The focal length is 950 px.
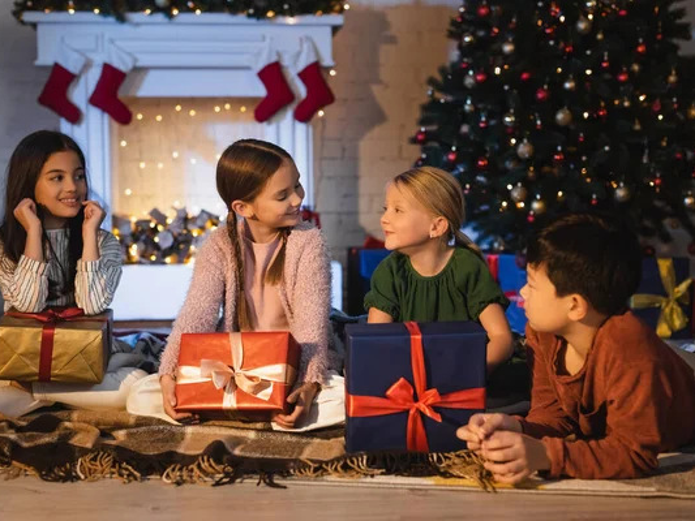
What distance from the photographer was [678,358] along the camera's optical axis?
2216mm

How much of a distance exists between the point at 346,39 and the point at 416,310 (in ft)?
10.1

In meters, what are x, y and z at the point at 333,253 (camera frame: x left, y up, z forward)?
(0.08, 0.04, 5.40)

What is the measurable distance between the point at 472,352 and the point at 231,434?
0.66 metres

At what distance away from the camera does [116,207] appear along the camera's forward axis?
207 inches

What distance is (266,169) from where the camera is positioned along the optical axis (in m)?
2.61

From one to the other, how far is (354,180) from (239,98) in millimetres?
790

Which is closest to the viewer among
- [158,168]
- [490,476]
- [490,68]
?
[490,476]

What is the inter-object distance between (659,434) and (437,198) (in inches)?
34.0

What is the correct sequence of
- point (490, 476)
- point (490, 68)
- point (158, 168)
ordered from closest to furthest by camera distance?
point (490, 476) → point (490, 68) → point (158, 168)

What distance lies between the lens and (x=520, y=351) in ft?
10.0

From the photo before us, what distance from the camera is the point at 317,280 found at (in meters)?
2.63

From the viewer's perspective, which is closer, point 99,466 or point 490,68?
point 99,466

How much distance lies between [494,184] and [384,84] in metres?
1.39

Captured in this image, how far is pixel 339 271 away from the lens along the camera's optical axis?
16.6 feet

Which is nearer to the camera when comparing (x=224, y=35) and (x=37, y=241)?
(x=37, y=241)

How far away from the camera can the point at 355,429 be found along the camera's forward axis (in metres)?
2.17

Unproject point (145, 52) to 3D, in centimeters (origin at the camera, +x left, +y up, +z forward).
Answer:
(104, 107, 490)

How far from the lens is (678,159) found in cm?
426

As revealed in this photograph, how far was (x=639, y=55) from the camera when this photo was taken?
4230 millimetres

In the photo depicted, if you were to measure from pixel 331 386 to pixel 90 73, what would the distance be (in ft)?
9.93

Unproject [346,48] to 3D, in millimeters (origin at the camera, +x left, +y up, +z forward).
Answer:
(7, 1184, 5336)

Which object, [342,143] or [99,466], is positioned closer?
[99,466]
